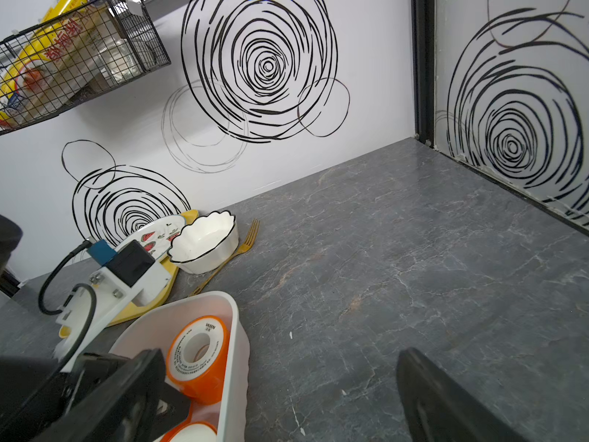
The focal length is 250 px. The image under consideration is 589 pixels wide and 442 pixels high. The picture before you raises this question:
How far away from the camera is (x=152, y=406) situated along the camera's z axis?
0.085m

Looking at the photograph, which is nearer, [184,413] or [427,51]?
[184,413]

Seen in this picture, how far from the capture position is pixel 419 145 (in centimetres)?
54.9

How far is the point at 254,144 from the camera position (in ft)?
1.947

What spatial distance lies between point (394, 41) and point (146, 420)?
2.182 feet

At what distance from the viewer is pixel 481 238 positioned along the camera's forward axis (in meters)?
0.323

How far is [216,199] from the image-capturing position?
2.107 feet

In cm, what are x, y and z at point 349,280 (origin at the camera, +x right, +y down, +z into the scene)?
(7.2, 7.4, 33.4)

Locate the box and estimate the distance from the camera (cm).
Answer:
(239, 344), 24.7 cm

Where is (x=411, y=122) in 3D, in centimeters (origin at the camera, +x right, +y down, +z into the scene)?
(27.8, -21.9, 60.8)

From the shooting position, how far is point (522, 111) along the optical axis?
1.251 feet

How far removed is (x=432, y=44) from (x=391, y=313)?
0.509 meters

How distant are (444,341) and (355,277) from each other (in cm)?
11.4

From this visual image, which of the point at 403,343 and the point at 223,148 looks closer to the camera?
the point at 403,343

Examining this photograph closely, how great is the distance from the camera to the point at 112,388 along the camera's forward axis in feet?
0.224

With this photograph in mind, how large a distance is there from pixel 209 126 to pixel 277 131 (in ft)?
0.518

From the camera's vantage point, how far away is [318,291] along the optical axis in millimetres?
334

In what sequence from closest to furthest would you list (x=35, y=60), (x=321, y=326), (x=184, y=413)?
1. (x=184, y=413)
2. (x=321, y=326)
3. (x=35, y=60)
